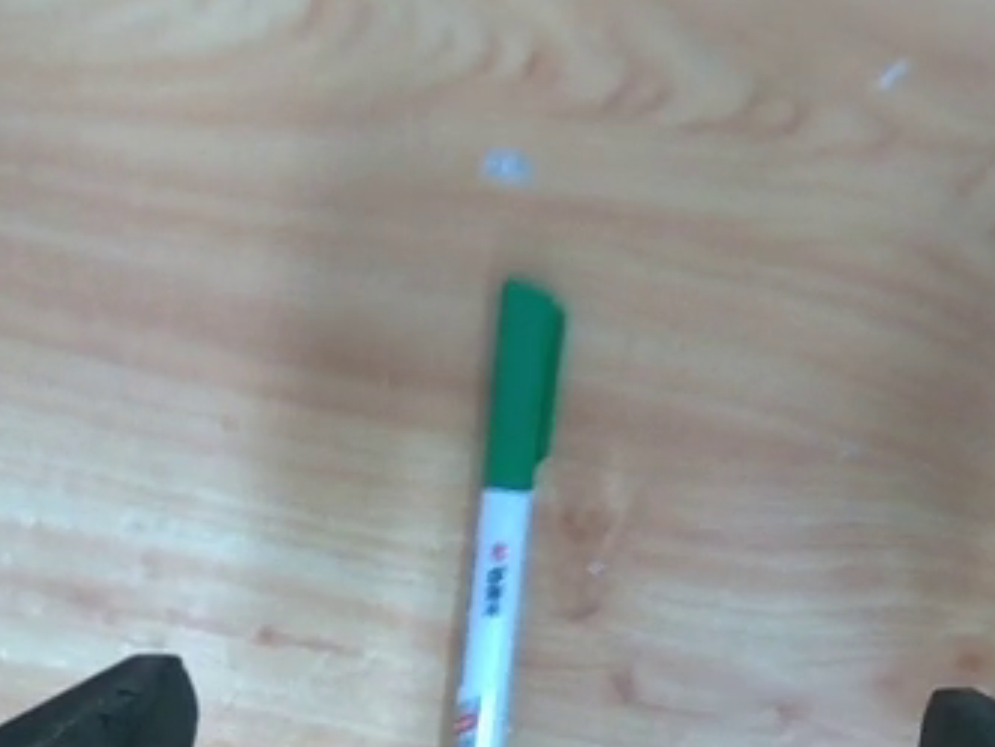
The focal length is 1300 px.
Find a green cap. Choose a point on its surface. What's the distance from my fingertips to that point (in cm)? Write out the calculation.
Where the fingertips would meet: at (548, 703), depth ≈ 14.9 cm
Green cap: at (527, 306), depth ≈ 25.7 cm
Ahead = object depth - fingertip depth = 25.7 - 14.9 = 10.8 cm
Right of the fingertips ≈ -0.5 cm
Down from the fingertips ≈ -6.5 cm
Straight-line distance = √(ahead² + right² + down²) = √(10.8² + (-0.5)² + (-6.5)²) = 12.6 cm
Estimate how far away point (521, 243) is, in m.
0.263
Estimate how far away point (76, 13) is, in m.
0.248
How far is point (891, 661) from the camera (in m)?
0.285
